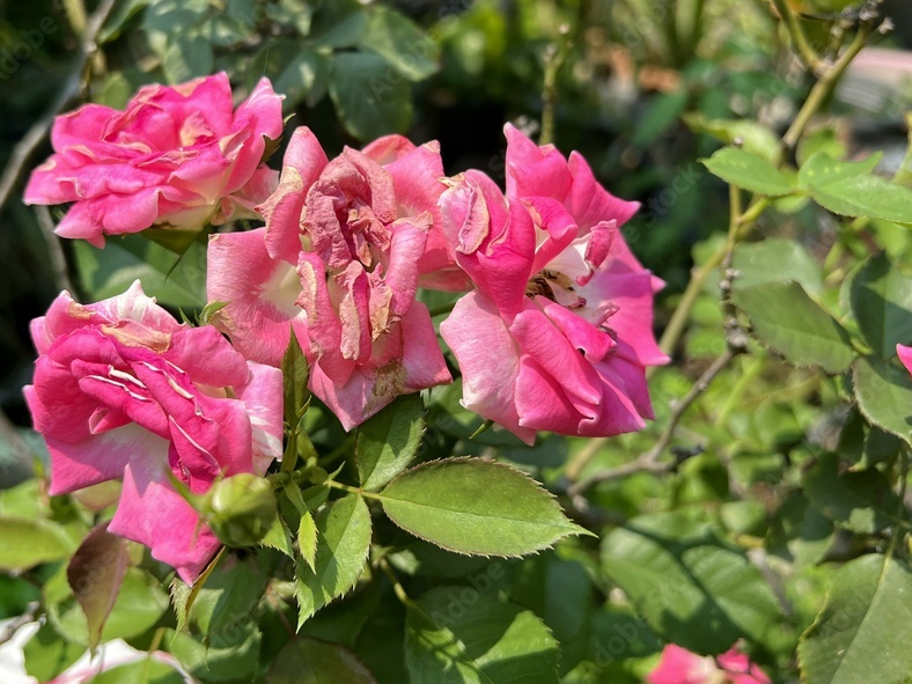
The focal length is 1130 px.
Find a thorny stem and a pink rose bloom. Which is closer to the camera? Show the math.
Thorny stem: at (787, 149), depth ≈ 36.0 cm
Pink rose bloom: at (549, 299), depth ≈ 25.8 cm
Compare the depths: 25.8 < 36.0
Closer: pink rose bloom
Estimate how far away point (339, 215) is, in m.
0.244
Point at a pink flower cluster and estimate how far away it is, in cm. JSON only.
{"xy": [323, 298], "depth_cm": 23.5}
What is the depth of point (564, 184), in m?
0.255
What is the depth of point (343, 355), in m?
0.236
